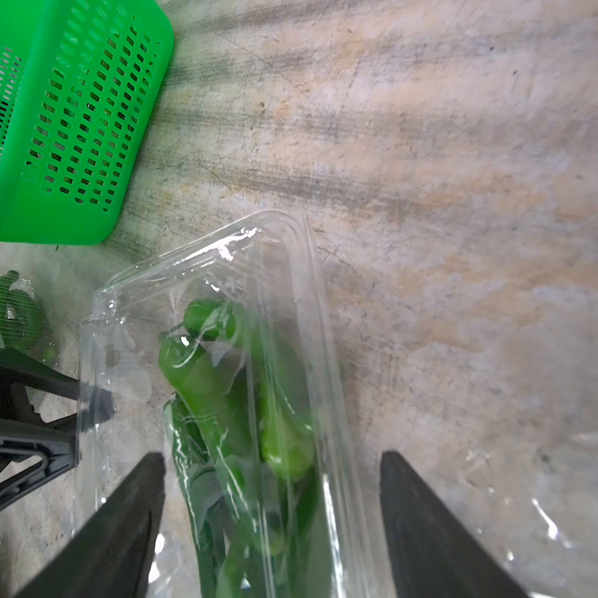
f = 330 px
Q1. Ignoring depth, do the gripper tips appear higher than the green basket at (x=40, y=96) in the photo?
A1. no

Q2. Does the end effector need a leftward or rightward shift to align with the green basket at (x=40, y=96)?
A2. left

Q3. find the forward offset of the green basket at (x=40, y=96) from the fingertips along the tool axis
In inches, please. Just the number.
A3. 7

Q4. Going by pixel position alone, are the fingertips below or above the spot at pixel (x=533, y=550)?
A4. above

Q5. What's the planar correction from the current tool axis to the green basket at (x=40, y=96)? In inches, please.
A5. left by 6 and up by 4

